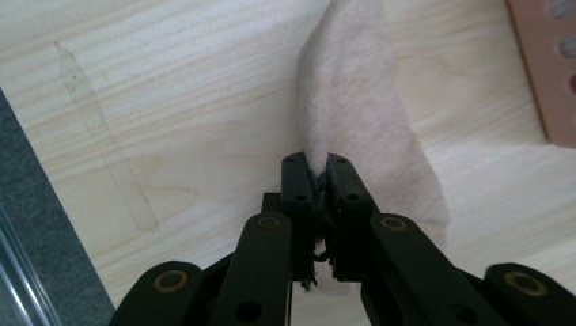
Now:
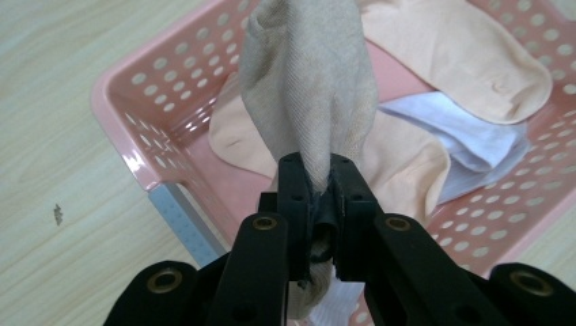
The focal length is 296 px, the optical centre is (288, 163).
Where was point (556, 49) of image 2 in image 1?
out of view
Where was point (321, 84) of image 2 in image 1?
moved
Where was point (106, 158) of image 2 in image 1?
out of view
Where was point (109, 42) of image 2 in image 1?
out of view
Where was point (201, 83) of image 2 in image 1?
out of view
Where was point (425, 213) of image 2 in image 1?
out of view
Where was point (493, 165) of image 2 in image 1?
out of view
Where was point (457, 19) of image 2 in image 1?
out of view
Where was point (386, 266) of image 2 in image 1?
on the gripper
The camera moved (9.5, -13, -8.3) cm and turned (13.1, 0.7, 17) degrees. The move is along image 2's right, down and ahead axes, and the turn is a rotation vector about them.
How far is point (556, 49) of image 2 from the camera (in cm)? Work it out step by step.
Same point in image 1: out of view, so can't triangulate
Depth ≈ 22.5 cm
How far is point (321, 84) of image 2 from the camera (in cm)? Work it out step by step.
Same point in image 1: it moved, so can't triangulate
Depth ≈ 9.1 cm
